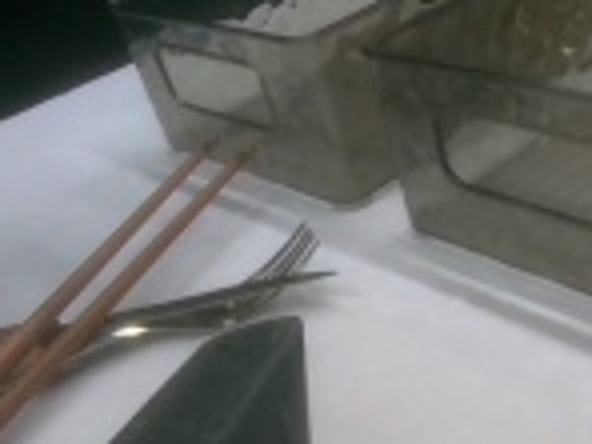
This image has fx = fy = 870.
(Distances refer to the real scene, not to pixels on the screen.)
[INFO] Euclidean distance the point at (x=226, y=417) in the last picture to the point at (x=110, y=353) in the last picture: 0.263 meters
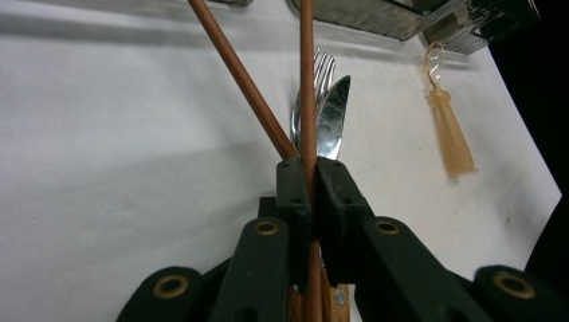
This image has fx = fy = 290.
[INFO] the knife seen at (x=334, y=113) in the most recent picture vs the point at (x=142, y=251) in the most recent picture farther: the knife seen at (x=334, y=113) in the most recent picture
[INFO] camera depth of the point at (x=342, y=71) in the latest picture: 0.190 meters
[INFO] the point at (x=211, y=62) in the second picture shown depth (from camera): 0.128 meters
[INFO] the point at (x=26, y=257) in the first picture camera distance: 0.422 meters
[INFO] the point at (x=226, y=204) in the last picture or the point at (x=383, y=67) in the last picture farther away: the point at (x=383, y=67) in the last picture
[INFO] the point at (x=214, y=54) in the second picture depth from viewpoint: 0.130 meters
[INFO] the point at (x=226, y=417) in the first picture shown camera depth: 0.083 meters
